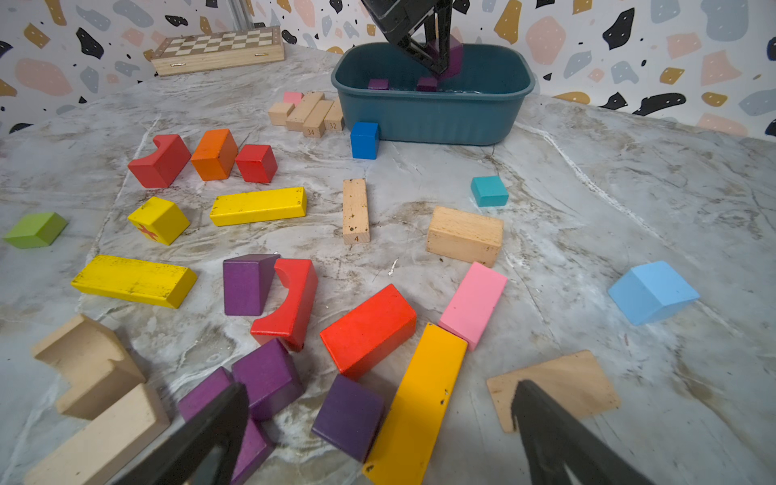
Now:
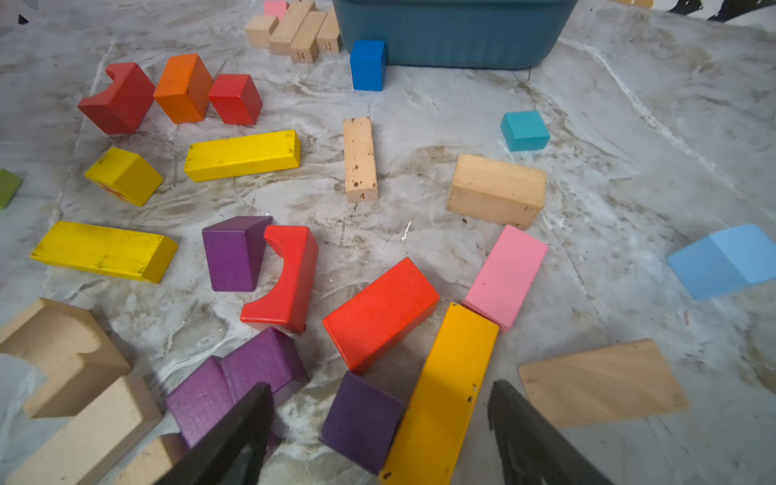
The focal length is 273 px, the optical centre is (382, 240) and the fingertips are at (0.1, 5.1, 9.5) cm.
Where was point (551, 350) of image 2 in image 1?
[513, 366]
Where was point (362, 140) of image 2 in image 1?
[358, 195]
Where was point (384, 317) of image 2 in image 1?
[371, 330]
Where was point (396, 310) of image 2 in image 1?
[380, 325]
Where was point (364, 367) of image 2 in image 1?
[353, 374]
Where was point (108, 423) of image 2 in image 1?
[125, 423]
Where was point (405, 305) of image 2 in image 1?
[388, 321]
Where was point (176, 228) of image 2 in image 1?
[197, 263]
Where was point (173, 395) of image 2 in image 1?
[182, 402]
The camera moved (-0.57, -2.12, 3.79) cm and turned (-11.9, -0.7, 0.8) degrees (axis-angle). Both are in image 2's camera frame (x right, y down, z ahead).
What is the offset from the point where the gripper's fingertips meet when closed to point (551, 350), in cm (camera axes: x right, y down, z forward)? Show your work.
In image 1: (513, 366)
Lens distortion: small
Without the rotation = (513, 366) rotated by (11.9, 0.7, -0.8) degrees = (509, 301)
Disparity in y = 301 - 350 = -49 px
Pixels from centre = 301 - 240 = 61 px
Depth = (focal length * move down - pixels from centre * move ahead) / disparity = (273 * (-2.12) - 61 * 3.79) / (-49) = (-578.76 - 231.19) / (-49) = -809.95 / (-49) = 16.5 cm
Right of the camera: about 10.2 cm
Down from the camera: about 6.2 cm
Offset = (right, down, depth) - fingertips = (10.2, 6.2, 16.5) - (0.1, 5.1, 9.5) = (10.1, 1.1, 7.0) cm
Would closing now pinch that exact spot? no
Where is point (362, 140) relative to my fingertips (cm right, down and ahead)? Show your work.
In image 1: (358, 195)
Lens distortion: small
Without the rotation = (358, 195) rotated by (11.9, 0.7, -0.8) degrees = (359, 134)
Disparity in y = 134 - 140 = -6 px, too small to triangulate
Depth by eye: about 22.5 cm
Right of the camera: about -1.7 cm
Down from the camera: about -7.7 cm
Offset = (right, down, depth) - fingertips = (-1.7, -7.7, 22.5) - (0.1, 5.1, 9.5) = (-1.8, -12.8, 13.0) cm
Would closing now pinch that exact spot? no
